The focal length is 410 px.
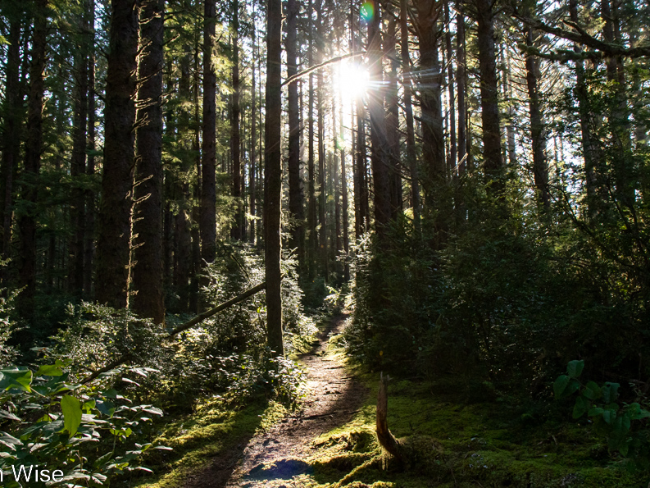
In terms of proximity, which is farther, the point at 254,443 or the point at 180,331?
the point at 180,331

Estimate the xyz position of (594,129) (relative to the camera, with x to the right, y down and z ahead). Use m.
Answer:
(2.73, -1.15, 4.22)

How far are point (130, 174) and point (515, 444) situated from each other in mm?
6631

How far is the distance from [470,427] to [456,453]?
0.81 metres

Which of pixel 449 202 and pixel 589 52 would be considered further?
pixel 449 202

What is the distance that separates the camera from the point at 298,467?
3.78 metres

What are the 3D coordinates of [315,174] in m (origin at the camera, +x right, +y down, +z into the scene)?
(-0.83, -6.18, 36.52)

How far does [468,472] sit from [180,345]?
189 inches

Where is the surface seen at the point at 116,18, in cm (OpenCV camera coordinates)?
(-360, -389, 704)

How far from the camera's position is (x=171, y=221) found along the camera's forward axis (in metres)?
27.4

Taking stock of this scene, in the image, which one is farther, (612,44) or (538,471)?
(612,44)

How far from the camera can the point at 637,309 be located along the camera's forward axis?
3.63 m

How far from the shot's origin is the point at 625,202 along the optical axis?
3.87m

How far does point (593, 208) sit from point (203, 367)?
529cm

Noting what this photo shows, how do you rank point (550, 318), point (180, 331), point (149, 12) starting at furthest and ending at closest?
point (149, 12), point (180, 331), point (550, 318)

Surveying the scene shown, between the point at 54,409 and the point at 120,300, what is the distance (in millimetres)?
2838

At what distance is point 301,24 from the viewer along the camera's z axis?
2145cm

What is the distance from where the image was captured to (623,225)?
3.89m

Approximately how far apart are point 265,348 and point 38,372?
5295mm

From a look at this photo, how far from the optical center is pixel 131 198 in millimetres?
6958

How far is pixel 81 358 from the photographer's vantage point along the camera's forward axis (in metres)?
4.53

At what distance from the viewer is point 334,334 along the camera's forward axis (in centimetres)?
1334

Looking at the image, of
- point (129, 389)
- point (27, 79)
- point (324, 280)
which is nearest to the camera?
point (129, 389)
